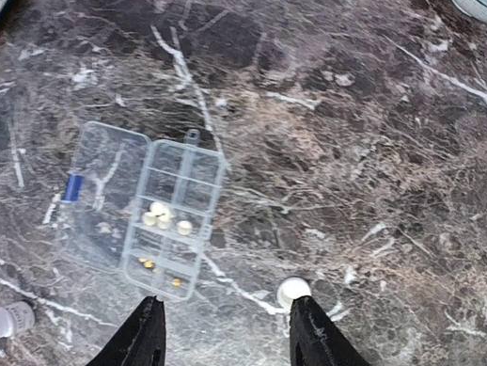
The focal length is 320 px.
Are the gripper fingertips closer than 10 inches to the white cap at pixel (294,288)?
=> yes
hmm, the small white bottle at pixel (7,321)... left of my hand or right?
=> Left, that's it.
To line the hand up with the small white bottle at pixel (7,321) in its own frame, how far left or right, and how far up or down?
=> Move 9 inches left and 7 inches down.
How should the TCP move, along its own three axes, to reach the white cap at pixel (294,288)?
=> You'd move 2 inches right, 5 inches down and 4 inches forward.
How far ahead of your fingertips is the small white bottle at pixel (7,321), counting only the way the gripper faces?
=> 3 inches forward.
